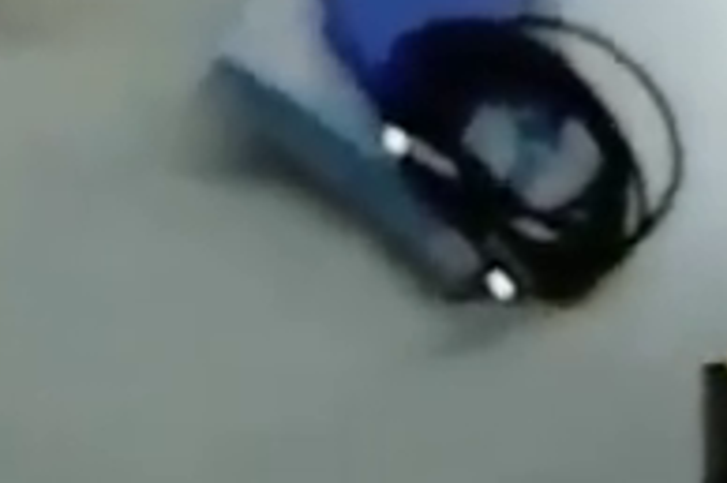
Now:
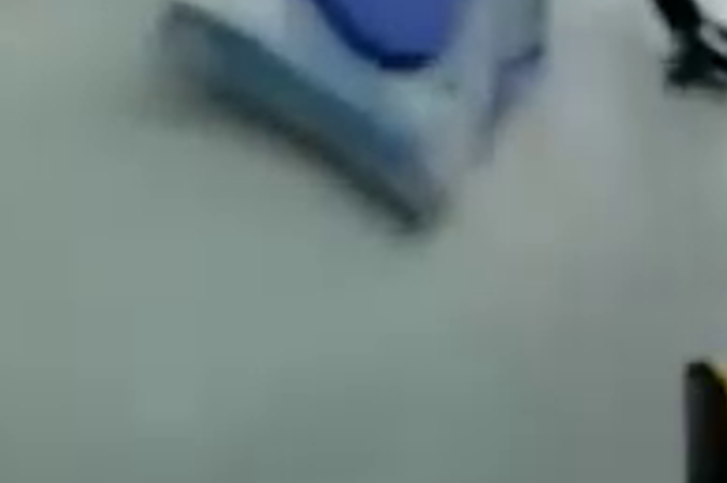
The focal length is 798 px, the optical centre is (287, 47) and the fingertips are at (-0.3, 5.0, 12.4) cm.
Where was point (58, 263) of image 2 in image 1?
[94, 314]
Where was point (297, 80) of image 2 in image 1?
[330, 141]
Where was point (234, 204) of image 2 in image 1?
[268, 261]
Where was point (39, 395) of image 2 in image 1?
[64, 435]
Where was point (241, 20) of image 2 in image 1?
[279, 81]
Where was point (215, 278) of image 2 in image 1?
[249, 333]
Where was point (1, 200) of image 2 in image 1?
[40, 250]
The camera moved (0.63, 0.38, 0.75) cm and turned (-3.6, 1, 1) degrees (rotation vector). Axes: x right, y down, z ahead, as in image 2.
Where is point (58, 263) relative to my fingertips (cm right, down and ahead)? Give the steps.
Same point in image 1: (94, 314)
Lens distortion: too large to triangulate
Depth by eye: about 19.1 cm
Right of the camera: about -5.8 cm
Down from the camera: about 5.5 cm
From the fingertips = (right, down, depth) - fingertips = (-5.8, 5.5, 19.1) - (-0.3, 5.0, 12.4) = (-5.5, 0.5, 6.7) cm
Between the fingers? no
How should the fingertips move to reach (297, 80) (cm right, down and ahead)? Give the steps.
Same point in image 1: (330, 141)
Lens distortion: small
Without the rotation = (330, 141) rotated by (3.6, -1, -1) degrees = (317, 90)
Shift in x = 317 - 297 = 20 px
Pixels from centre = 317 - 287 = 30 px
Depth = (focal length * move right - pixels from centre * move ahead) / shift = (798 * 0.63 - 30 * 0.75) / 20 = (502.74 - 22.5) / 20 = 480.24 / 20 = 24.0 cm
Right of the camera = (x - centre x) * depth / focal length = (297 - 287) * 24.0 / 798 = 0.3 cm
Down from the camera = (y - centre y) * depth / focal length = (80 - 47) * 24.0 / 798 = 1.0 cm
From the fingertips = (right, down, depth) - fingertips = (0.3, 1.0, 24.0) - (-0.3, 5.0, 12.4) = (0.6, -4.0, 11.6) cm
Between the fingers? no
